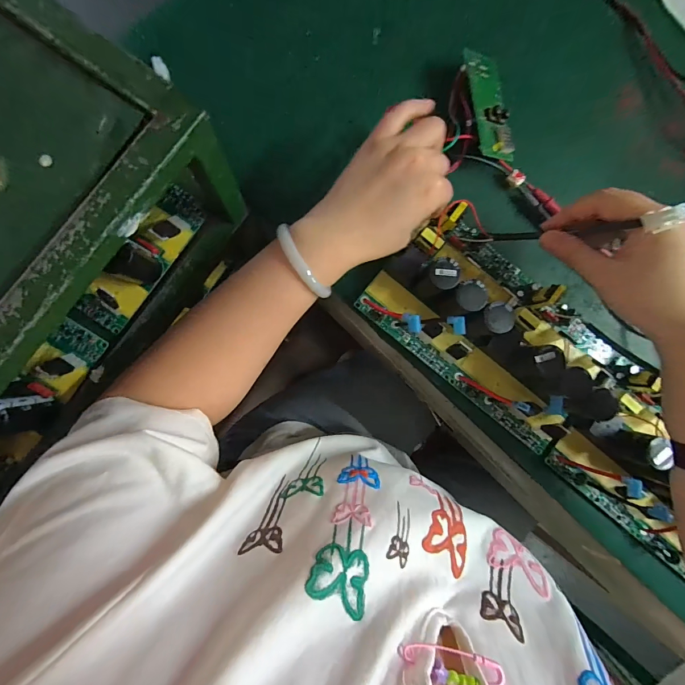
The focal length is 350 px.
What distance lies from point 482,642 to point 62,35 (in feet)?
1.369

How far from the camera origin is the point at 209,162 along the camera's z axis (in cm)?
23.2

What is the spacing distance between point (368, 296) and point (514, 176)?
19.3 cm

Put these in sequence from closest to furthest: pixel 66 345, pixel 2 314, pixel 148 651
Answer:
pixel 148 651 → pixel 2 314 → pixel 66 345

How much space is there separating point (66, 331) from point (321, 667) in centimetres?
31.3

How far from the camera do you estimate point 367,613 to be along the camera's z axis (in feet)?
0.602

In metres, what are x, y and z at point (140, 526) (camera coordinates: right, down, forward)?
(-0.104, 0.095, 0.181)

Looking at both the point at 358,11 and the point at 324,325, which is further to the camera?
the point at 324,325

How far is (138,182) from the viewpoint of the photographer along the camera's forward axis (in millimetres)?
193

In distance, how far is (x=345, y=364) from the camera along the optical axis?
528 millimetres

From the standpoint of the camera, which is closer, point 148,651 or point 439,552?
point 148,651

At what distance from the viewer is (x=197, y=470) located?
21.4cm

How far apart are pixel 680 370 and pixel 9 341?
42.1 cm

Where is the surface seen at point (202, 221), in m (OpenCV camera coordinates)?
(-0.128, -0.110, 0.318)

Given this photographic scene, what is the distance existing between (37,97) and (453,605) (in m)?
0.388

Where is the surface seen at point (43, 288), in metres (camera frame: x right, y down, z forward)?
(-0.158, -0.029, 0.184)

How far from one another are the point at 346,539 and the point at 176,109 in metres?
0.258

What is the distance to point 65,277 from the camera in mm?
187

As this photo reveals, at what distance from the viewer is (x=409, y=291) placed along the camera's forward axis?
1.150 feet

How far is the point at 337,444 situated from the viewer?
321mm

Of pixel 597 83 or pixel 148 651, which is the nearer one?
pixel 148 651

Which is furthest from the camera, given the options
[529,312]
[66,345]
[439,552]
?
[529,312]

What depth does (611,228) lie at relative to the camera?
0.853ft
